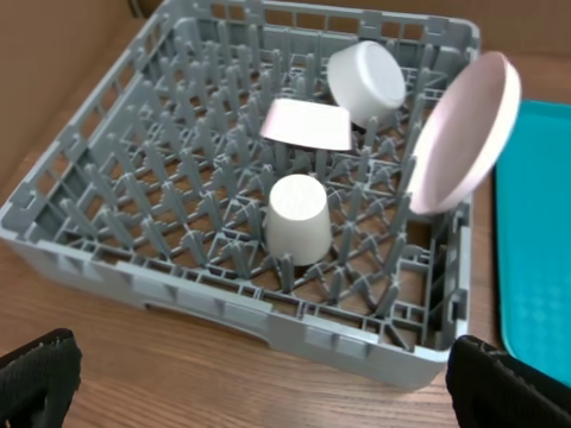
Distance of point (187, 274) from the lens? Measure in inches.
18.0 inches
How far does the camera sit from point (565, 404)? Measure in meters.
0.064 meters
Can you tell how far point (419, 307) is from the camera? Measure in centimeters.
42.7 centimeters
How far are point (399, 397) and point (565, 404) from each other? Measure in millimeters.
371 millimeters
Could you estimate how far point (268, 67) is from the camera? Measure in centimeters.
65.6 centimeters
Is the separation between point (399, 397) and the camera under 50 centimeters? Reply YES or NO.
YES
